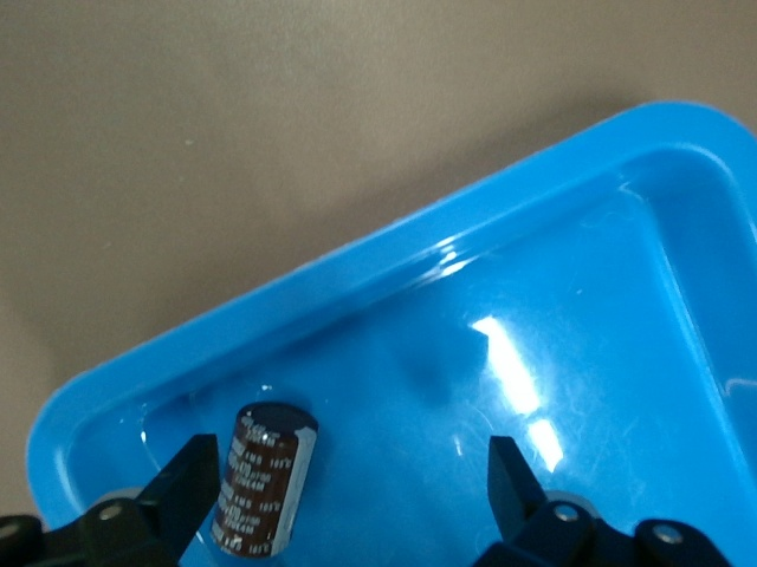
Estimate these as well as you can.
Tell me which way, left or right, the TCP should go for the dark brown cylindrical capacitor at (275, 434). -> It's left for the dark brown cylindrical capacitor at (275, 434).
